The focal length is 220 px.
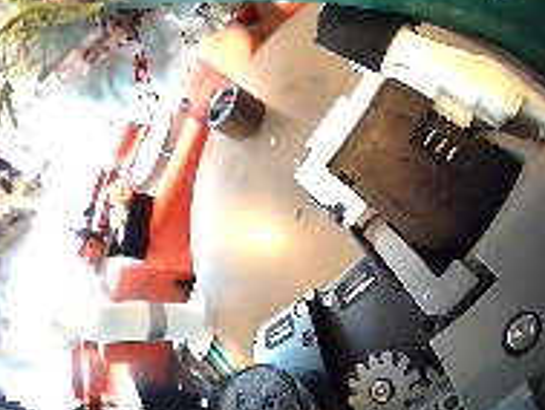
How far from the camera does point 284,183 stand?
39.0 centimetres

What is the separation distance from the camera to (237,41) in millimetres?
1517

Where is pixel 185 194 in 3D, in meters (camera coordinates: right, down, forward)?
(-0.451, -0.043, 1.091)

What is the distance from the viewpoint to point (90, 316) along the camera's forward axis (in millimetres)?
310

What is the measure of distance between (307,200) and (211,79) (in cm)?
30.2

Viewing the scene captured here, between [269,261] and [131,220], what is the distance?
3.159ft

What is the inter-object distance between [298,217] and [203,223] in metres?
0.277

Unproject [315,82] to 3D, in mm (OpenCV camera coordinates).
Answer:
(92, -237, 386)

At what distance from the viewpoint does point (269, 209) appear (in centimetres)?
40.1

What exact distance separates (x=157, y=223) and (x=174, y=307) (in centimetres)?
69.0

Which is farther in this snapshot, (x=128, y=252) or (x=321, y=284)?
(x=128, y=252)

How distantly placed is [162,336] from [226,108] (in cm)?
54.6

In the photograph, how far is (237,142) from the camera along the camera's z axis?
516 mm

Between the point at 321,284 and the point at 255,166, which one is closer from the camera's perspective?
the point at 321,284

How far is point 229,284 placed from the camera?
1.386 feet

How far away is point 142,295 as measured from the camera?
4.828ft

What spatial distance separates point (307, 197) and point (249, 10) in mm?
3034

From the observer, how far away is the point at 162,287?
155.2 cm

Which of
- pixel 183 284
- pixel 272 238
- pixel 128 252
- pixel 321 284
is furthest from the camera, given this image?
pixel 183 284

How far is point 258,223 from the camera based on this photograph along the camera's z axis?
41.1 centimetres

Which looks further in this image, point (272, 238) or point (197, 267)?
point (197, 267)

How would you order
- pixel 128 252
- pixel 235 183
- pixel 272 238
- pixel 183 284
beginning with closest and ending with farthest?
pixel 272 238 → pixel 235 183 → pixel 128 252 → pixel 183 284

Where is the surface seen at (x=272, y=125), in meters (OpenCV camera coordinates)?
(0.003, -0.168, 0.445)
